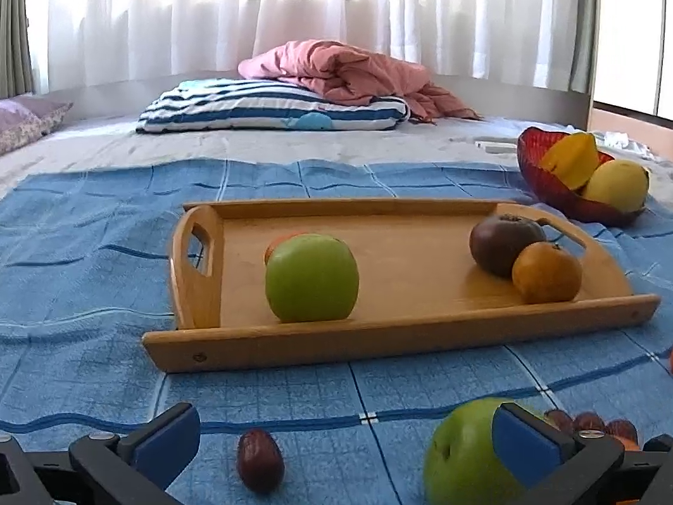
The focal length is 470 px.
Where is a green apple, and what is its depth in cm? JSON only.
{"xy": [310, 276], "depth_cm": 27.5}
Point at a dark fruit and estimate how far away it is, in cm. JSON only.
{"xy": [503, 245], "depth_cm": 36.4}
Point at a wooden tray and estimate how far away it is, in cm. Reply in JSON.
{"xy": [383, 345], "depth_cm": 27.9}
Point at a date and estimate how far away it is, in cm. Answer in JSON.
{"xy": [260, 458], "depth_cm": 18.4}
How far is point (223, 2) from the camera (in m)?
1.405
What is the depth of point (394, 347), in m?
0.282
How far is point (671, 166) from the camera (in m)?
1.047
